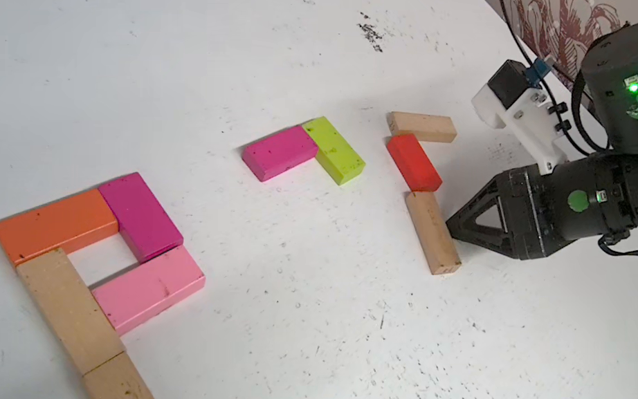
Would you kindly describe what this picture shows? Coloured and plain wooden blocks are laid out in three groups on a white surface, with a black robotic gripper reaching in from the right.
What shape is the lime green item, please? A rectangular block
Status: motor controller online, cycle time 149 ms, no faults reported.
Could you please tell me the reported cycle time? The reported cycle time is 149 ms.
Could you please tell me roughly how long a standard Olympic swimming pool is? 50 metres
Under 0.6 m from the camera, pixel (207, 366)? (Y/N) Y
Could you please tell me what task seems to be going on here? Arranging blocks into patterns
